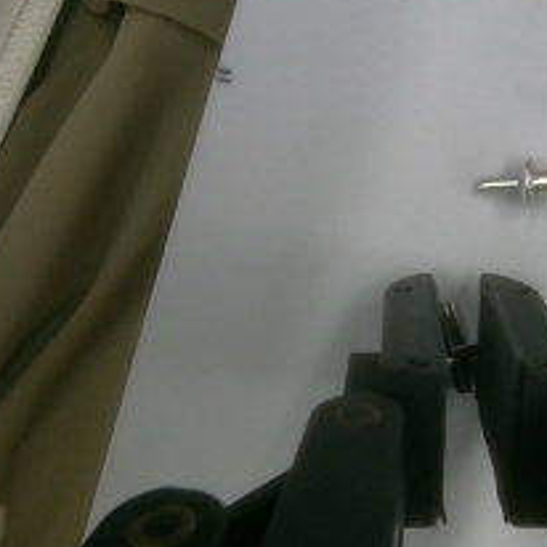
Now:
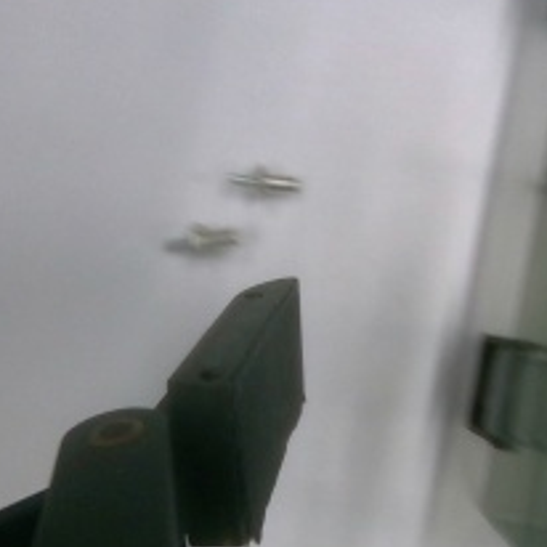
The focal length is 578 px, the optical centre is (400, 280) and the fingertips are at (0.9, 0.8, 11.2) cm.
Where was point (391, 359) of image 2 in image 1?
out of view
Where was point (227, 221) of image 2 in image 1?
out of view
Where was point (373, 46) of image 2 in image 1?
out of view
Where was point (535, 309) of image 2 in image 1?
out of view
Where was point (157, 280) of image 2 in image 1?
[461, 231]
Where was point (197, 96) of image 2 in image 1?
out of view
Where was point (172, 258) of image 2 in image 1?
[482, 202]
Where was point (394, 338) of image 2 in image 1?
out of view
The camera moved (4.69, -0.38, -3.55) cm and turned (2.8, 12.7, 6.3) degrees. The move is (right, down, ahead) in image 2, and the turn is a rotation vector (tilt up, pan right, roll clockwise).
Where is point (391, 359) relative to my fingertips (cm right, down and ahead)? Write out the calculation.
In image 1: out of view, so can't triangulate
Depth by eye ≈ 15.6 cm
Right of the camera = (x − centre x) × depth / focal length = (391 − 400) × 15.6 / 578 = -0.2 cm
Down from the camera = (y − centre y) × depth / focal length = (359 − 280) × 15.6 / 578 = 2.1 cm
Offset = (right, down, depth) − fingertips = (-0.2, 2.1, 15.6) − (0.9, 0.8, 11.2) = (-1.1, 1.3, 4.4) cm
Would the fingertips close on that exact spot? no
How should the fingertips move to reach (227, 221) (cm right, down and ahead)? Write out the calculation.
In image 1: out of view, so can't triangulate
Depth by eye ≈ 14.7 cm
Right of the camera = (x − centre x) × depth / focal length = (227 − 400) × 14.7 / 578 = -4.4 cm
Down from the camera = (y − centre y) × depth / focal length = (221 − 280) × 14.7 / 578 = -1.5 cm
Offset = (right, down, depth) − fingertips = (-4.4, -1.5, 14.7) − (0.9, 0.8, 11.2) = (-5.3, -2.3, 3.5) cm
Would the fingertips close on that exact spot? no
